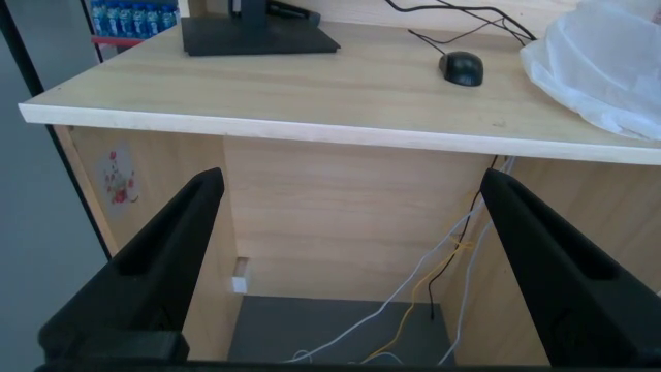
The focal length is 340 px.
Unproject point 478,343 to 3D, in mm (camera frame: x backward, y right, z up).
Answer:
(-951, 427, -430)

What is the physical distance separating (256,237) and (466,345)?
0.717 metres

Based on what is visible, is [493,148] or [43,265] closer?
[493,148]

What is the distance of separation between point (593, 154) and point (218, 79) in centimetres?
41.6

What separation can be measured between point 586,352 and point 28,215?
168.8cm

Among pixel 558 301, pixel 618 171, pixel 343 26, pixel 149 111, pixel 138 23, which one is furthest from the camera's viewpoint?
pixel 138 23

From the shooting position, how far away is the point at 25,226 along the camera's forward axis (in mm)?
1251

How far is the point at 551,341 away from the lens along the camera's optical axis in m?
0.090

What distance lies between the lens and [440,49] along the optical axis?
1.895 feet

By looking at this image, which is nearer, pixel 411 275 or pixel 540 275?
pixel 540 275

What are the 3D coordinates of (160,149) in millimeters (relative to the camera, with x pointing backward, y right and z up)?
(-528, -262, 67)

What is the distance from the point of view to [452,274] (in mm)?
1107

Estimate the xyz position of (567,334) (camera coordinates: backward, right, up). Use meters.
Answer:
(-0.083, 0.059, -0.035)

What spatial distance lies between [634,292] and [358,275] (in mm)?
1087

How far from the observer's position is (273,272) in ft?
3.738

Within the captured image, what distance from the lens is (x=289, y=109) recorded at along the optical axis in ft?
1.142

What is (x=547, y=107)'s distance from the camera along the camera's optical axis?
0.396m

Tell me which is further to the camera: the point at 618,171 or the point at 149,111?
the point at 618,171

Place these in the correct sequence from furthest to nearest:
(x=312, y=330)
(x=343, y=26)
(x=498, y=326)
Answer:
(x=312, y=330) → (x=498, y=326) → (x=343, y=26)

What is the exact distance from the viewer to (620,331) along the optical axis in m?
0.067

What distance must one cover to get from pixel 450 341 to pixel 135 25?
162.1 cm

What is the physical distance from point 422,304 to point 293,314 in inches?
17.86

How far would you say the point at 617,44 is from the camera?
1.144 feet
